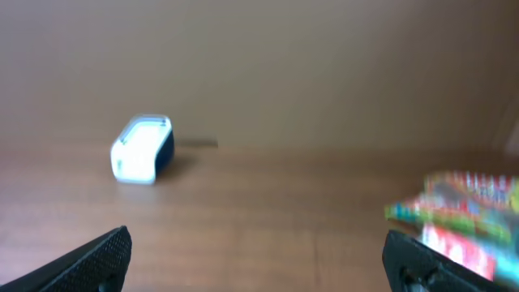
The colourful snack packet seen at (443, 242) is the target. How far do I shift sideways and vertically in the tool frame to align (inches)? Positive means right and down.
[8.2, 5.9]
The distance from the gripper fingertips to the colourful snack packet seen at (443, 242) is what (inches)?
11.7
